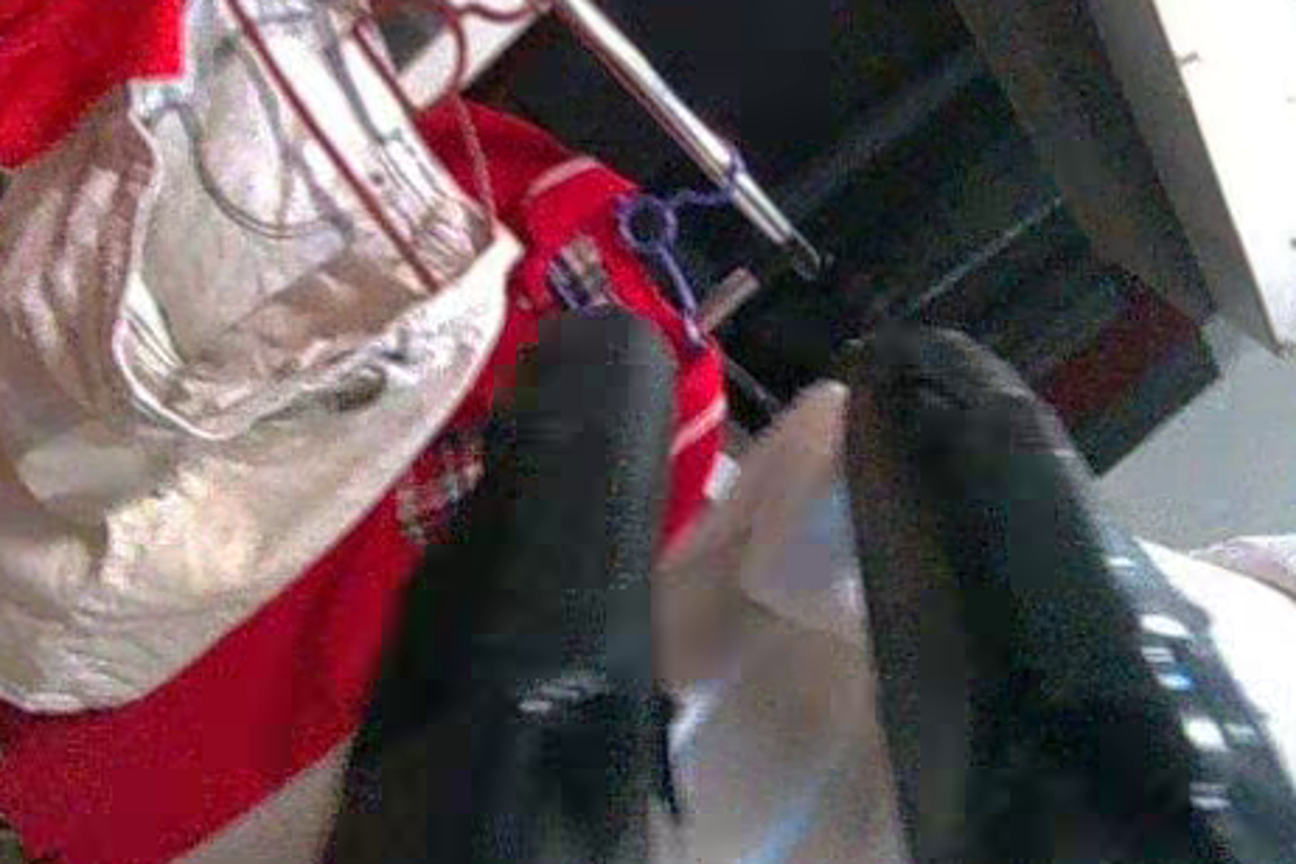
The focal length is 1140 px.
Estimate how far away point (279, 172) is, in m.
0.719
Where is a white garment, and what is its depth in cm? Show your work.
Position in the image: (217, 360)
Opposite edges: (5, 199), (385, 488)
Apparent size = sqrt((385 - 5)**2 + (488 - 199)**2) = 477 px
Physical size ~ 29.0 cm
Distance from the camera = focal length * physical size / apparent size = 1140 * 29.0 / 477 = 69.3 cm
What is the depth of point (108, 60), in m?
0.523
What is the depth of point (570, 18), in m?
0.745
